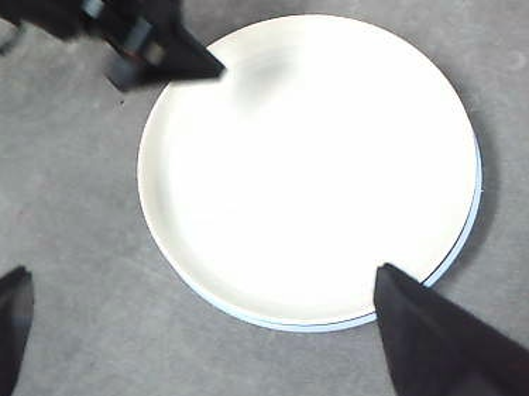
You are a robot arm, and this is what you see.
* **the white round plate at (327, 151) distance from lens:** 41.2 cm
